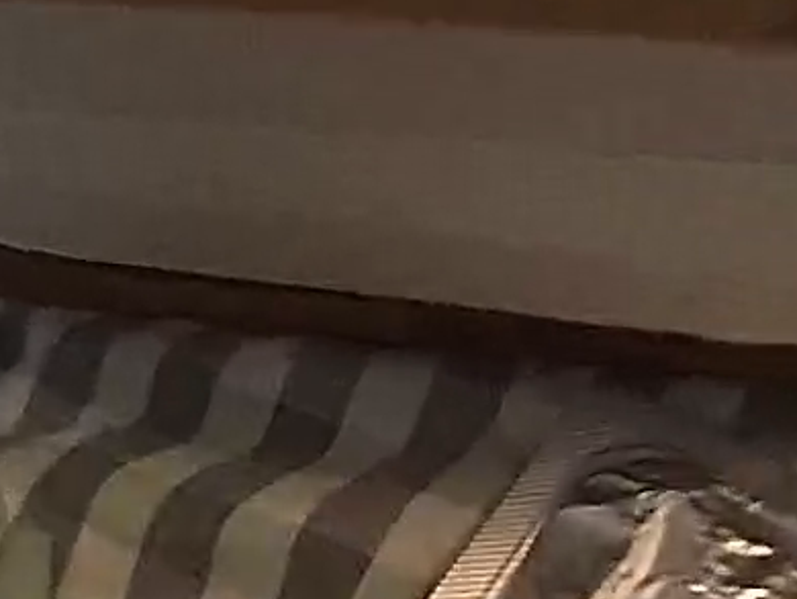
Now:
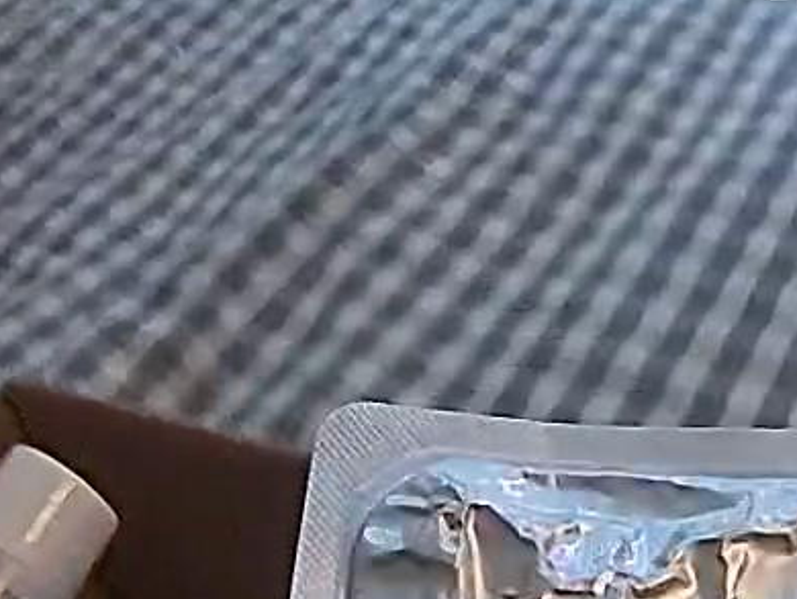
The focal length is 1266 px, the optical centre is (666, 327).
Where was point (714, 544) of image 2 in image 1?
moved
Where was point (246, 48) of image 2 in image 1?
out of view
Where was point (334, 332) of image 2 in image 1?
out of view
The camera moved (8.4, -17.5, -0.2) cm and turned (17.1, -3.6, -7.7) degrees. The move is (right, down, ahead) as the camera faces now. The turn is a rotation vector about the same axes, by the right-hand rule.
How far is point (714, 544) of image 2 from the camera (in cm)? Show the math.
In image 1: it moved, so can't triangulate
Depth by eye ≈ 12.0 cm
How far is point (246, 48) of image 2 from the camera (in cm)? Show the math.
In image 1: out of view, so can't triangulate
Depth by eye ≈ 54.3 cm
